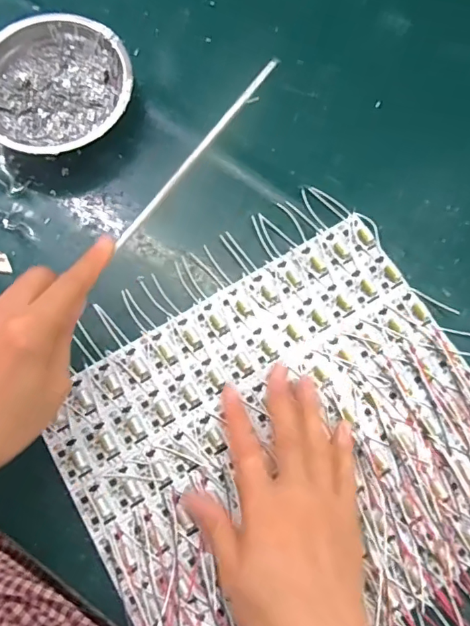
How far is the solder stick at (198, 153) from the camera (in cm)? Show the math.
Edges: (278, 60), (117, 250)
Physical size ≈ 16.2 cm
Size in pixels = √((278 - 117)² + (250 - 60)²) = 249 px
Focal length ≈ 500 px
Depth = focal length · physical size / size in pixels = 500 · 16.2 / 249 = 32.5 cm
